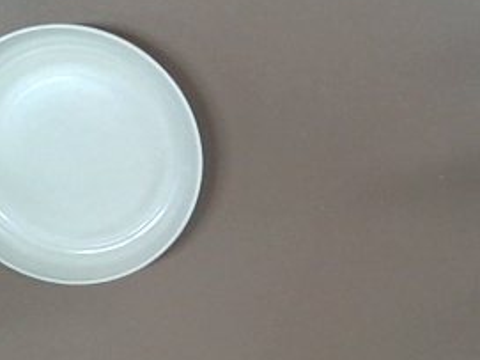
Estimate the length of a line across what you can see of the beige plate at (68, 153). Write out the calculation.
Actual span ~ 19.9 cm
Opposite edges: (68, 25), (68, 284)
Apparent span = 284 - 25 = 259 px
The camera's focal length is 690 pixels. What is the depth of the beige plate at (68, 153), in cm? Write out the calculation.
Distance = focal length * actual span / apparent span = 690 * 19.9 / 259 = 53.0 cm
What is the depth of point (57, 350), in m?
0.58
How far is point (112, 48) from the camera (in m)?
0.49
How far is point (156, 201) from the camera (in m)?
0.53
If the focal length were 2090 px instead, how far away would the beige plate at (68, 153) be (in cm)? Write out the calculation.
Distance = focal length * actual span / apparent span = 2090 * 19.9 / 259 = 160.6 cm
